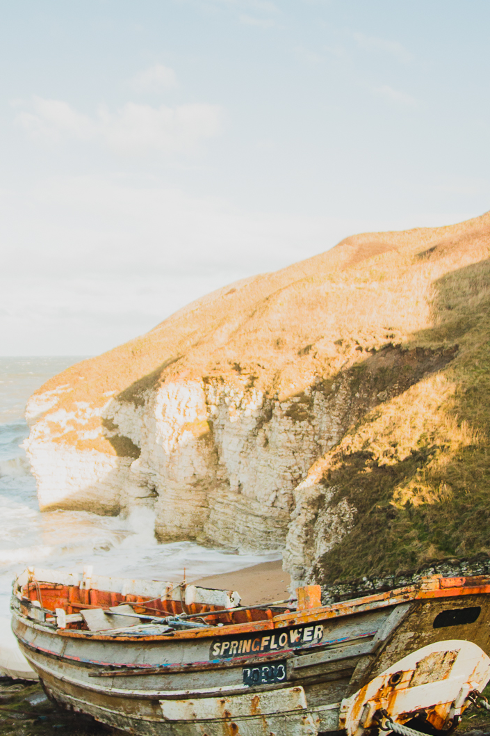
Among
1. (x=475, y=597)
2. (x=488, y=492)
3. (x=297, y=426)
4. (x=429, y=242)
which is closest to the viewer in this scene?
(x=475, y=597)

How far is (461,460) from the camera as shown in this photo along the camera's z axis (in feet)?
65.5

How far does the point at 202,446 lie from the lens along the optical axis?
35.4 meters

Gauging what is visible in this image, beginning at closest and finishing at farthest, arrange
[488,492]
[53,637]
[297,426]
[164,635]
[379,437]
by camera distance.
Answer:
[164,635], [53,637], [488,492], [379,437], [297,426]

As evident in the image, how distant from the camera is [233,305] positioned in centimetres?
6046

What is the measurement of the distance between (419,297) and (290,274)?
1074 inches

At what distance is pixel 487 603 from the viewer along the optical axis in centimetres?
827

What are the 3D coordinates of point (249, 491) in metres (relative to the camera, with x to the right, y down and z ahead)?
(0.26, 6.66, 32.46)

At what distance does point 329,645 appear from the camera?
8.54 m

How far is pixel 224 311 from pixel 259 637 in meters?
50.3

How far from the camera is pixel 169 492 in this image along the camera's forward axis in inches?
1419

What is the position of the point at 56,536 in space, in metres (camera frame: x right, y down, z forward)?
(-11.31, 10.09, 36.04)

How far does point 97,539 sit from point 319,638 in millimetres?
29159

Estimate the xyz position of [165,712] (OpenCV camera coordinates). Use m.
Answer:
(-1.40, 6.06, 10.33)

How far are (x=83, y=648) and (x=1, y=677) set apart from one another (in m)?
7.93

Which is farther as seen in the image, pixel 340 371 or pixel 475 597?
pixel 340 371

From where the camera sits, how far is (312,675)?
8.70 metres

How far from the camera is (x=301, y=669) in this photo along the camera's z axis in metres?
8.78

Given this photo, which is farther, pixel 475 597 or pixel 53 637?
pixel 53 637

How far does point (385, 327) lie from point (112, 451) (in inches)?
782

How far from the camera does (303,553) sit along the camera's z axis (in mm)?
22444

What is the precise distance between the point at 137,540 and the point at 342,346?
656 inches

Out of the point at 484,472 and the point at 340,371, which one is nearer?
the point at 484,472
